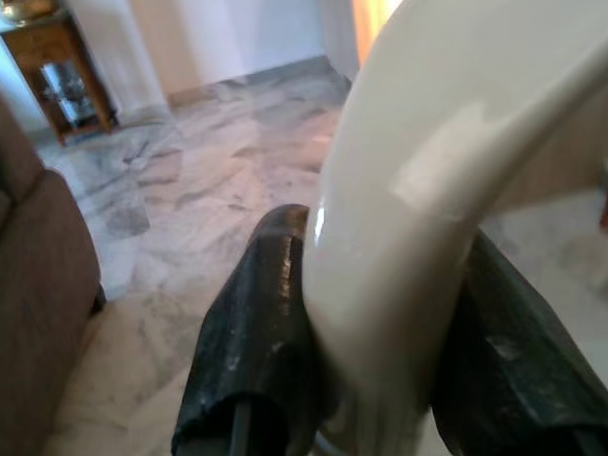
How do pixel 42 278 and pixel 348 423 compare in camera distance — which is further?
pixel 42 278

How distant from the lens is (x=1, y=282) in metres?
0.82

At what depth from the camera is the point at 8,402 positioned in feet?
2.64

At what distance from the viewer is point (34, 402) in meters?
0.84

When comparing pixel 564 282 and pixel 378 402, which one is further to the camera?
pixel 564 282

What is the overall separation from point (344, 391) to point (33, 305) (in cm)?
99.3

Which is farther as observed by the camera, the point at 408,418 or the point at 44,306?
the point at 44,306

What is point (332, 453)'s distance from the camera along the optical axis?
0.244ft

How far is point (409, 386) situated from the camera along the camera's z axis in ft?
0.21

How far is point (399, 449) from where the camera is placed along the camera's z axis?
0.07m

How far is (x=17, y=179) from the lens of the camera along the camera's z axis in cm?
91.2

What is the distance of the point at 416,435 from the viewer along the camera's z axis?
73mm

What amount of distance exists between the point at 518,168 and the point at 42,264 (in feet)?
3.41

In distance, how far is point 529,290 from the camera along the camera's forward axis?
0.07 metres

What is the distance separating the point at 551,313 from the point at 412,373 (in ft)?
0.07

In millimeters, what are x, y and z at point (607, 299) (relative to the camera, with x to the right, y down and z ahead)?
(670, 157, 949)

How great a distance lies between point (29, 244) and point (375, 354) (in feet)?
3.33

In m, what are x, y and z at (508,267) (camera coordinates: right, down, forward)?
(0.033, 0.006, 0.070)

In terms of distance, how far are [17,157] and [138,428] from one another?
656 millimetres

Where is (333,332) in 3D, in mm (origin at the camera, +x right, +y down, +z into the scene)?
(4, 14, 59)

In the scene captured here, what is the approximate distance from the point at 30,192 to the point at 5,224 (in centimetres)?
12.0
